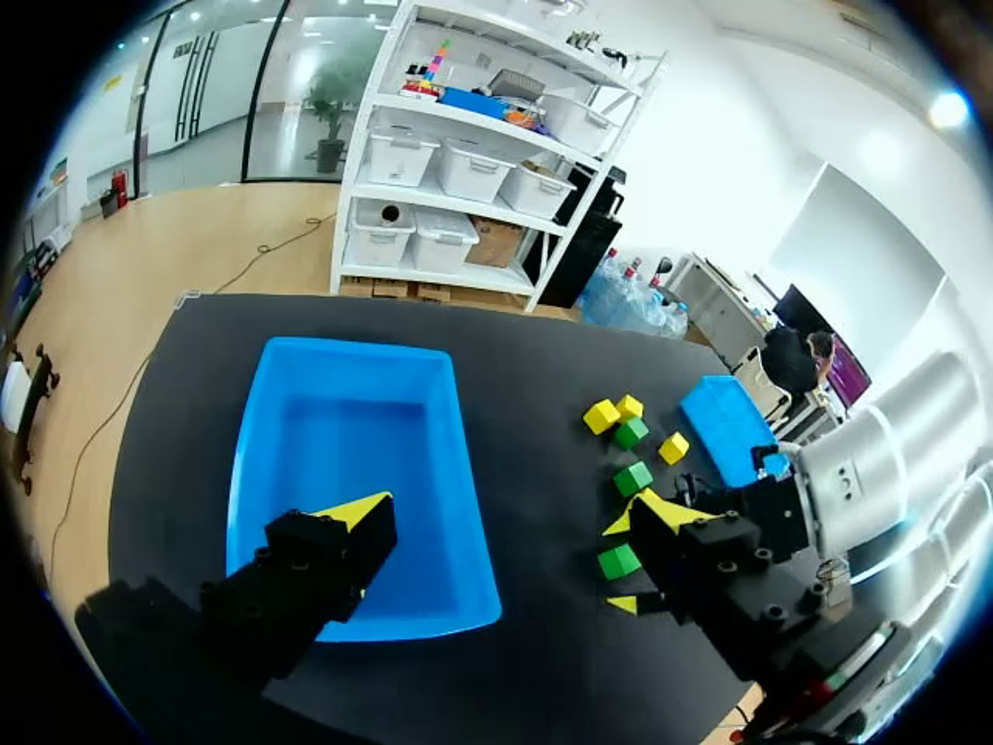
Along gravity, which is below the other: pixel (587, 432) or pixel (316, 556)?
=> pixel (587, 432)
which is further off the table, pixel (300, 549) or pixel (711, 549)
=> pixel (711, 549)
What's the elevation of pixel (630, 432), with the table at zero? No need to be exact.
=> 2 centimeters
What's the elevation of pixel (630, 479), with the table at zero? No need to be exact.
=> 2 centimeters
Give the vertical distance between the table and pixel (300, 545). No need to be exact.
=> 19 centimeters
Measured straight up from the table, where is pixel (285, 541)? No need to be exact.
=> 19 centimeters
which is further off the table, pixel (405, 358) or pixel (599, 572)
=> pixel (405, 358)
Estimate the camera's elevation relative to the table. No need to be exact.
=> 28 centimeters
